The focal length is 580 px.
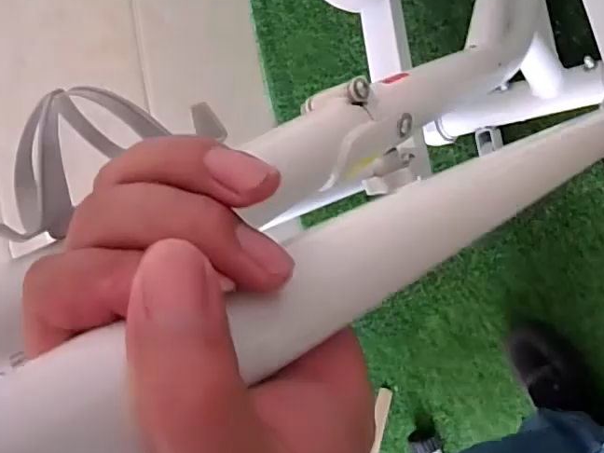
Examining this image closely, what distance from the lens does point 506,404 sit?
90.1 centimetres

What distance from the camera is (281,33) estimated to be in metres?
1.072

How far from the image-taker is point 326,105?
1.309 feet

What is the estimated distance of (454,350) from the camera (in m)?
0.965

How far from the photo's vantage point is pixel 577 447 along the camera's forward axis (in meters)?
0.632

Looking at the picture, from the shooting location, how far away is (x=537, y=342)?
78.7 cm

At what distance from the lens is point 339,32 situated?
968 mm

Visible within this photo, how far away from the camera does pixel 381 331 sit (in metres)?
1.129

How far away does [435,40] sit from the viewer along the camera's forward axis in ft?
2.730
